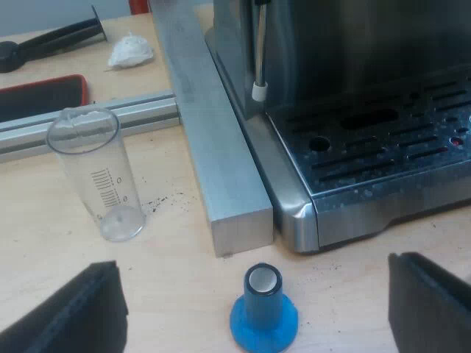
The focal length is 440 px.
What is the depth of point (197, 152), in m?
0.394
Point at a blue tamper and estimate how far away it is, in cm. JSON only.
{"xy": [263, 310], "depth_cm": 30.0}
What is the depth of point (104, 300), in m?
0.105
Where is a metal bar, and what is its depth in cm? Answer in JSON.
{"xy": [210, 125], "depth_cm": 41.7}
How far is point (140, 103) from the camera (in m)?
0.491
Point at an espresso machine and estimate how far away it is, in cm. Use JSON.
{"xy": [353, 110], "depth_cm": 41.6}
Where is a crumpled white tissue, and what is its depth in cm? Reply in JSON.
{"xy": [131, 51], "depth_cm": 57.2}
